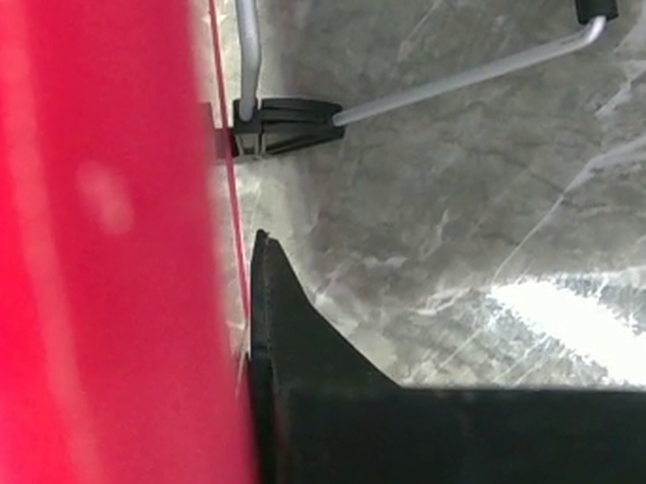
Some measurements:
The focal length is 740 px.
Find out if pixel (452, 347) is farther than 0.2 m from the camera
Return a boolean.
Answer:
True
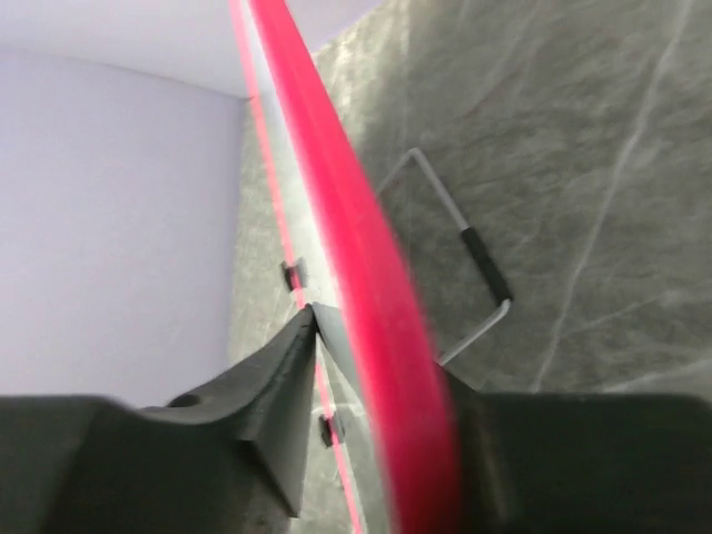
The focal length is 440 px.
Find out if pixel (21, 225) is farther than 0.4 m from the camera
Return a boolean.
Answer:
True
